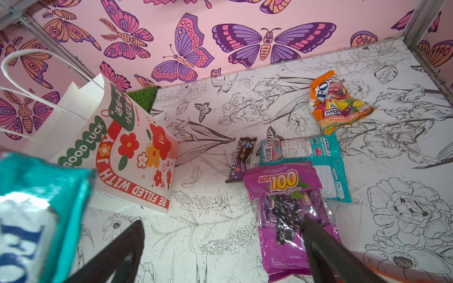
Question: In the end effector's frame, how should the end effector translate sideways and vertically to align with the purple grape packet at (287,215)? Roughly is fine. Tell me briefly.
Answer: Shift 10 centimetres right and 13 centimetres down.

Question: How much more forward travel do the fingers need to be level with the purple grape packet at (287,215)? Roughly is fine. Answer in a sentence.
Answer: Moving straight along its axis, the tool tip reaches the level of the purple grape packet at (287,215) after 12 centimetres.

